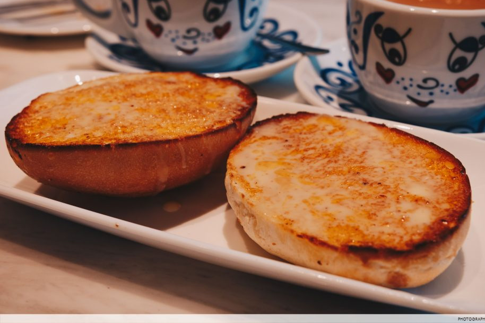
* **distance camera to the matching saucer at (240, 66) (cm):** 46.6
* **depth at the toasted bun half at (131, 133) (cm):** 33.2
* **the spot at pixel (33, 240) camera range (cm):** 32.7
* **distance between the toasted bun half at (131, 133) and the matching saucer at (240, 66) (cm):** 14.6
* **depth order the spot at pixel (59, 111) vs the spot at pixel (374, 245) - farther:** spot at pixel (59, 111)
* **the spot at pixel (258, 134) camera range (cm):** 34.8
